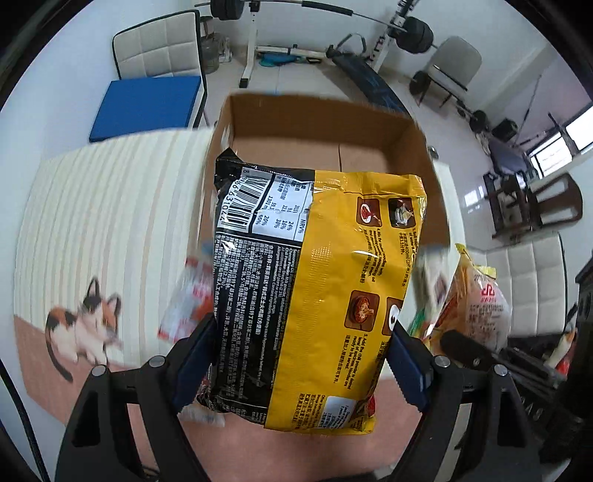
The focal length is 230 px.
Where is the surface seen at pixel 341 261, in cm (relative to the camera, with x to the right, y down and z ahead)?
(1.8, 0.4, 9.3)

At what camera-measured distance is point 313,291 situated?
92 mm

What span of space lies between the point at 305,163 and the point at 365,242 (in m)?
0.352

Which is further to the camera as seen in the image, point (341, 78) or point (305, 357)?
point (341, 78)

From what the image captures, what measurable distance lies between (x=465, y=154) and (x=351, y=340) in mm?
2506

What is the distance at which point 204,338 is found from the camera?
0.282 feet

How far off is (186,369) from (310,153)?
423 millimetres

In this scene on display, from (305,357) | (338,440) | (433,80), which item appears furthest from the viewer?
(433,80)

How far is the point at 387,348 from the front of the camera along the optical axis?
0.094 meters

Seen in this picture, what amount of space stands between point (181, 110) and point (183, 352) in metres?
0.907

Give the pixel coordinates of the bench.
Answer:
(96,208)

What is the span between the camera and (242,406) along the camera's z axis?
9.2 cm

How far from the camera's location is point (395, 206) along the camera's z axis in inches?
4.11

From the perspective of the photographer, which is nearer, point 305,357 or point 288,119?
point 305,357

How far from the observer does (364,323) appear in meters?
0.093

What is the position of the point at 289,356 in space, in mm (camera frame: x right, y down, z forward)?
(-3, 45, 91)

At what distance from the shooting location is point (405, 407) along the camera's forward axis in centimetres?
33.4

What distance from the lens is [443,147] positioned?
1.598 meters
